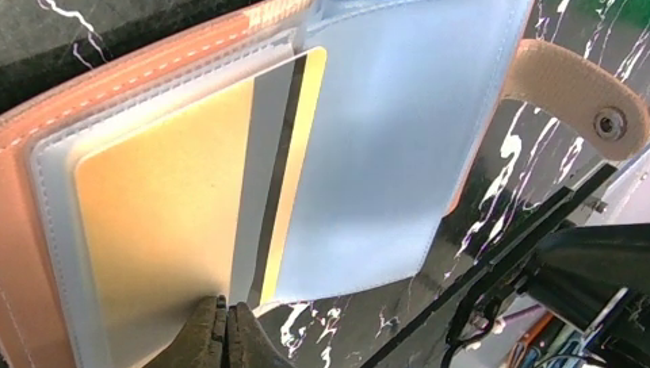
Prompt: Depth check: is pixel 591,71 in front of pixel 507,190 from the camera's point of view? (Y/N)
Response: Y

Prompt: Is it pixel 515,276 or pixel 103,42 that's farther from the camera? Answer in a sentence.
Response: Between pixel 515,276 and pixel 103,42, the greater distance from the camera belongs to pixel 515,276.

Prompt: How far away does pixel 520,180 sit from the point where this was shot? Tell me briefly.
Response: Pixel 520,180 sits 33 cm from the camera.

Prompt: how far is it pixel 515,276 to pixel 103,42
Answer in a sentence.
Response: In the real scene, pixel 515,276 and pixel 103,42 are separated by 41 cm, point to point.

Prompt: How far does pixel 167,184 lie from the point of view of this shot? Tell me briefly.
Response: Pixel 167,184 sits 10 cm from the camera.

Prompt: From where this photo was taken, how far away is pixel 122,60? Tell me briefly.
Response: The depth at pixel 122,60 is 9 cm.

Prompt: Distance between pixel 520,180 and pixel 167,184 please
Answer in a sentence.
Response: A straight line from pixel 520,180 to pixel 167,184 would be 26 cm long.

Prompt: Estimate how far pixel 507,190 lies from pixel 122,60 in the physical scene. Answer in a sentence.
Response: The real-world distance between pixel 122,60 and pixel 507,190 is approximately 27 cm.

